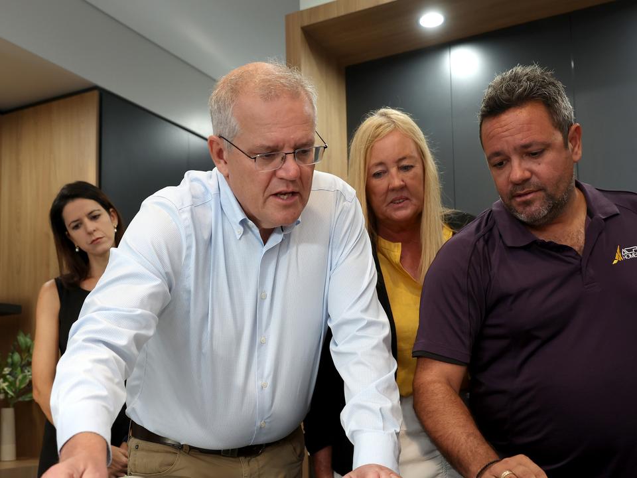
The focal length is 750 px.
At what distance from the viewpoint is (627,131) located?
11.1ft

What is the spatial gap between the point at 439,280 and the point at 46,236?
139 inches

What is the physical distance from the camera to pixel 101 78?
4461 millimetres

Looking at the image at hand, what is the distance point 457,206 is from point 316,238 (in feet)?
7.40

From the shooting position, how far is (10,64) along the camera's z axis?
13.5ft

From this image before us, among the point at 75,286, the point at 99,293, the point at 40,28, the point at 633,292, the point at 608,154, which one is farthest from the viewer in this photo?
the point at 40,28

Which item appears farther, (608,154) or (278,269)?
(608,154)

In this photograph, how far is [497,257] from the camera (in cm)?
149

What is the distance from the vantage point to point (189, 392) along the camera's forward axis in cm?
142

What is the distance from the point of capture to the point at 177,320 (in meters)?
1.41

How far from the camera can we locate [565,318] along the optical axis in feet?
4.66

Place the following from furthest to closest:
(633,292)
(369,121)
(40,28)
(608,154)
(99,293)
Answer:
(40,28) → (608,154) → (369,121) → (633,292) → (99,293)

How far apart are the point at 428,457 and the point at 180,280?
68cm

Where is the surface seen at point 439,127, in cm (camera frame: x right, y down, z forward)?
(60, -55, 373)

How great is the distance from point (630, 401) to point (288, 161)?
30.3 inches

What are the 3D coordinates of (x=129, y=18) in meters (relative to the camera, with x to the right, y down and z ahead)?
(-1.16, -1.35, 4.59)

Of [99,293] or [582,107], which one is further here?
[582,107]

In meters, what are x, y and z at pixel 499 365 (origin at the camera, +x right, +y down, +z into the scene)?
(0.35, 0.24, 1.45)

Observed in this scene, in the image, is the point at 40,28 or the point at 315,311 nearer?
the point at 315,311

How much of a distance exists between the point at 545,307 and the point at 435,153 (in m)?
2.36

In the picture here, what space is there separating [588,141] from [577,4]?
63 centimetres

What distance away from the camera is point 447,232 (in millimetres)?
1949

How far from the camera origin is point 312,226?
1511 millimetres
